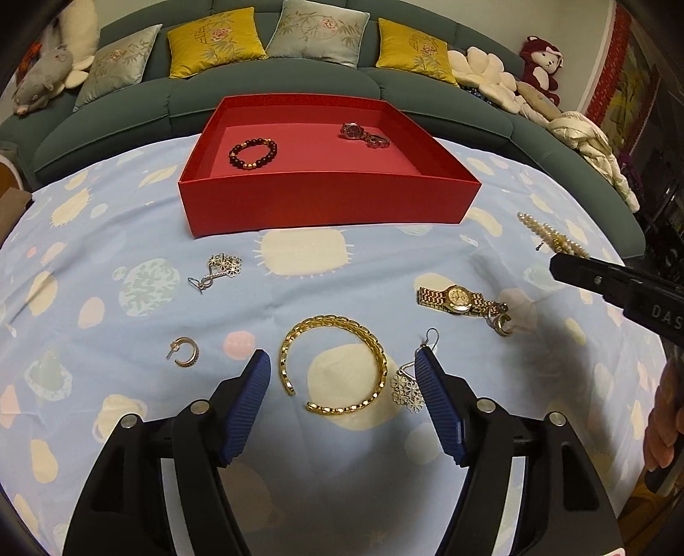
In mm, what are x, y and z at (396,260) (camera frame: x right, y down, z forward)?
(39, -20, 192)

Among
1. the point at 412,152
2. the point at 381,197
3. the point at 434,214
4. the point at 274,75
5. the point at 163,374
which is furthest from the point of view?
the point at 274,75

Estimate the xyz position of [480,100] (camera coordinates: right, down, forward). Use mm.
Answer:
(639, -872, 881)

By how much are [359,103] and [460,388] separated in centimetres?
38.8

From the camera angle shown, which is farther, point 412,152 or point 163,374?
point 412,152

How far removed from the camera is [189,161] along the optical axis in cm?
15.3

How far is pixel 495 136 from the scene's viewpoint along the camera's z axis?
0.886 m

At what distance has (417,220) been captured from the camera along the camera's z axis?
220 mm

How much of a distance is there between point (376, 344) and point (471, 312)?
0.080 meters

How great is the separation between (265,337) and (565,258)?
0.191 metres

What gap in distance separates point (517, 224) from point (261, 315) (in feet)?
0.985

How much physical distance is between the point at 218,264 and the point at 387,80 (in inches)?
38.76

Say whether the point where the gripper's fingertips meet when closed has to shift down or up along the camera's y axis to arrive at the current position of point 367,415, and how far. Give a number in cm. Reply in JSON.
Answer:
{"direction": "down", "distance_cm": 3.2}

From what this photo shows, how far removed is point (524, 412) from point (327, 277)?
6.55 inches

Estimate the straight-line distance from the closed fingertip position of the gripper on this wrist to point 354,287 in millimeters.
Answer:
56

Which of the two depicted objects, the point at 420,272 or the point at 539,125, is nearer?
the point at 420,272

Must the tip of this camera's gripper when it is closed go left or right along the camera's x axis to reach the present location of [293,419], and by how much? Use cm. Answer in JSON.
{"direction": "left", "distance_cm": 2.5}

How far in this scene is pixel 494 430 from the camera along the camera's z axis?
6.0 centimetres

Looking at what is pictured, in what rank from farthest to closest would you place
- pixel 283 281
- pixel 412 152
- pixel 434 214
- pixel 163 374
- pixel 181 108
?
pixel 181 108 → pixel 412 152 → pixel 434 214 → pixel 283 281 → pixel 163 374

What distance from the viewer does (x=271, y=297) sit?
15.9 centimetres

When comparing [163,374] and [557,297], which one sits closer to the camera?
[163,374]

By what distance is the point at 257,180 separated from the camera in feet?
0.502

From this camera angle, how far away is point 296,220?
190 millimetres

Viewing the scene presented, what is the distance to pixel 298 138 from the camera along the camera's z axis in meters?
0.296

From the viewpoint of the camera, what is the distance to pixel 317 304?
0.161 meters

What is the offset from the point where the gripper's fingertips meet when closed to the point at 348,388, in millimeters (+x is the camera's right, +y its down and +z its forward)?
(3, 19, 4)

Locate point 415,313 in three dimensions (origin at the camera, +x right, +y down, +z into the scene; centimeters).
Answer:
(4.7, 1.7, 17.0)
